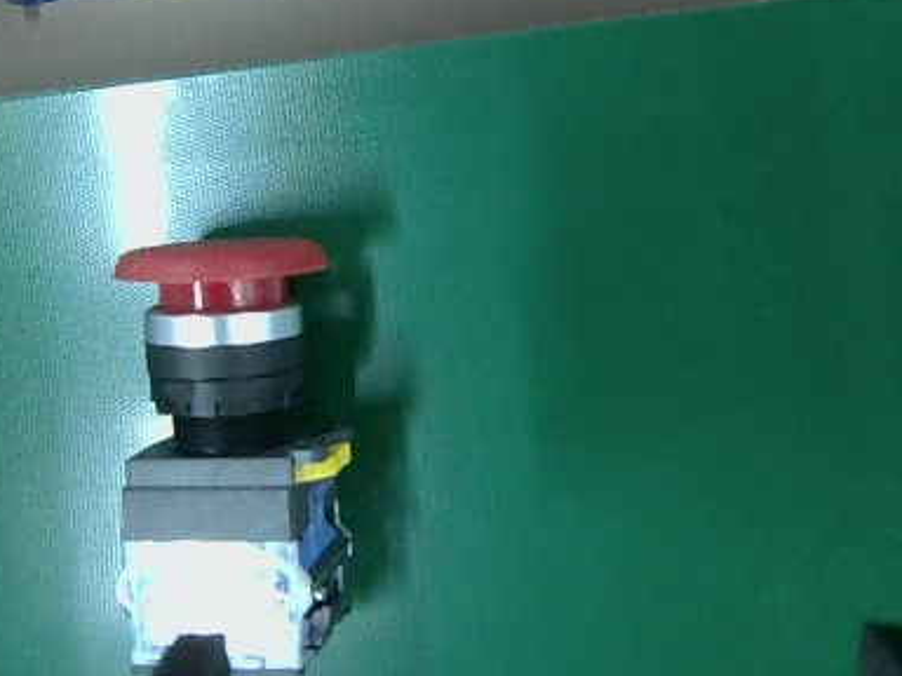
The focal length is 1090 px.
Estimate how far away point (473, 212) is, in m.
0.22
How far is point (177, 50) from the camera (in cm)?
30.0
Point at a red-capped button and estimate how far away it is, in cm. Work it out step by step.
Position in the image: (231, 275)
Edge pixels: (221, 240), (221, 313)
Apparent size = 313 - 240 = 73 px
Physical size ≈ 1.4 cm
Depth = focal length · physical size / apparent size = 1090 · 1.4 / 73 = 20.9 cm
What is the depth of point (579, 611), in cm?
21.2
